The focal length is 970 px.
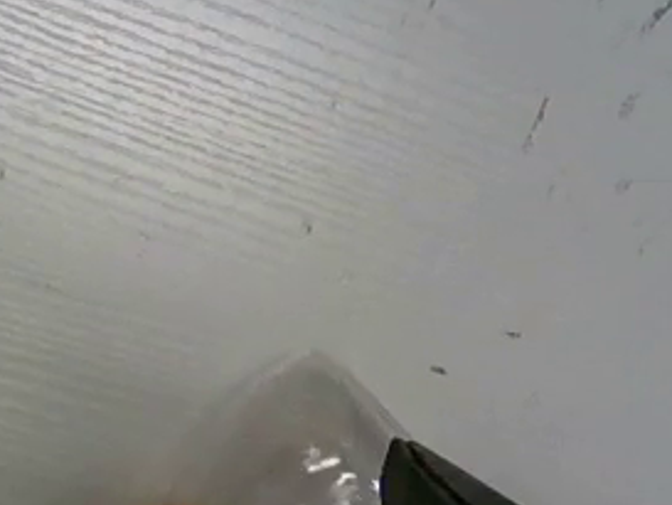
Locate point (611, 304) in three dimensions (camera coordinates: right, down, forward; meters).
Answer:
(0.072, 0.014, 0.272)

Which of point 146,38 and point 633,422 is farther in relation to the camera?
point 633,422

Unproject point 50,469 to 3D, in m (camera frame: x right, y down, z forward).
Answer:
(-0.076, 0.058, 0.247)

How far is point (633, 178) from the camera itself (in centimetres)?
27.3

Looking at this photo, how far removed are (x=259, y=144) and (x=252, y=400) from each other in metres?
0.067

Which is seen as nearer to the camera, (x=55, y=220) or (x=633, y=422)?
(x=55, y=220)

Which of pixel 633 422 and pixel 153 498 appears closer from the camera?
pixel 153 498

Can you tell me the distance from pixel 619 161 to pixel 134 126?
0.127 meters

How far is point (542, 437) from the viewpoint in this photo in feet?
0.885

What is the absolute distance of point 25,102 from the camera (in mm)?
245

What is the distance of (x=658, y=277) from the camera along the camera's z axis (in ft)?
0.900

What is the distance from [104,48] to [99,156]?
0.028m

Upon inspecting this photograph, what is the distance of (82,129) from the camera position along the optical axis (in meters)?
0.247

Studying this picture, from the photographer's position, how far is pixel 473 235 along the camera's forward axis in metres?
0.265

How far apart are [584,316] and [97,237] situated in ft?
0.430

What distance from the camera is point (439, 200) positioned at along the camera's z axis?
0.264 meters

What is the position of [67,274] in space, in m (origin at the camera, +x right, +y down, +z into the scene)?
(-0.070, 0.005, 0.247)

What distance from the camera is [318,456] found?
0.259m

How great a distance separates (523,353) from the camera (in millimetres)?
268

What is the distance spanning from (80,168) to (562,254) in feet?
0.423

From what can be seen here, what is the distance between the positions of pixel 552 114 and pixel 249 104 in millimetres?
79
